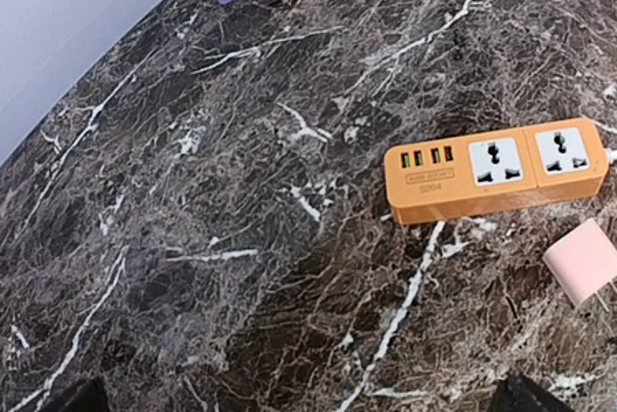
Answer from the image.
- Which way should the pink plug be pushed to move it toward the nearest side edge of the photo, right or left?
- right
- Which vertical rule-of-thirds line is the orange power strip nearer to: right or left?
- right
- Working up from the photo's lower edge, would the pink plug be met later than the orange power strip?
- no
- Would the NumPy slice img[:, :img.shape[1] // 2] include the orange power strip?
- no
